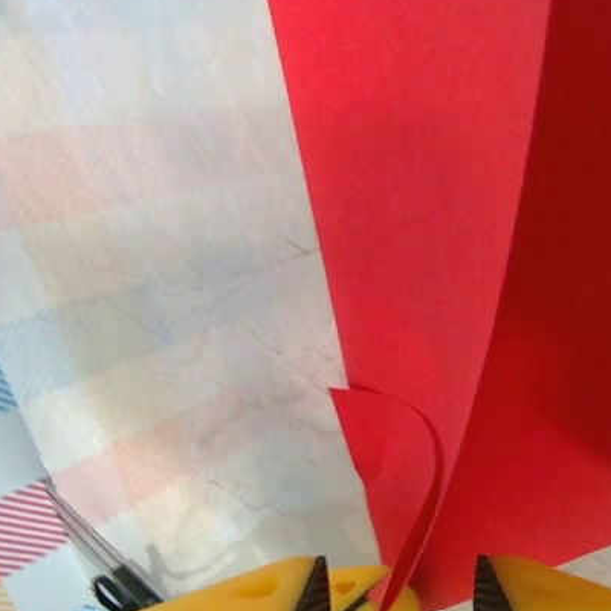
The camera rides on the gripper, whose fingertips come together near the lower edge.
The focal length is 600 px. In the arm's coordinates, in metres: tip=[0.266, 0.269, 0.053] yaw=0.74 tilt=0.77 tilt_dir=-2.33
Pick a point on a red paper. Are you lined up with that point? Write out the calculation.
Red paper: pixel (584, 396)
Where the gripper would land if lowered straight down: (544, 464)
Offset right in the image ≈ 0.006 m
Offset up in the image ≈ 0.018 m
Image right, in the arm's axes = (cos(yaw), sin(yaw)) = (cos(0.74), sin(0.74)) = (0.738, 0.674)
Image up, in the arm's axes = (-sin(yaw), cos(yaw)) = (-0.674, 0.738)
Move = offset right × image right + offset up × image up = 0.006 × (0.738, 0.674) + 0.018 × (-0.674, 0.738) = (-0.008, 0.017) m
Target = tip + move = (0.266, 0.269) + (-0.008, 0.017) = (0.258, 0.286) m
Length of the move = √((-0.008)² + 0.017²) = 0.019 m
Lined up (within 0.02 m)? 0.019 < 0.02, so yes
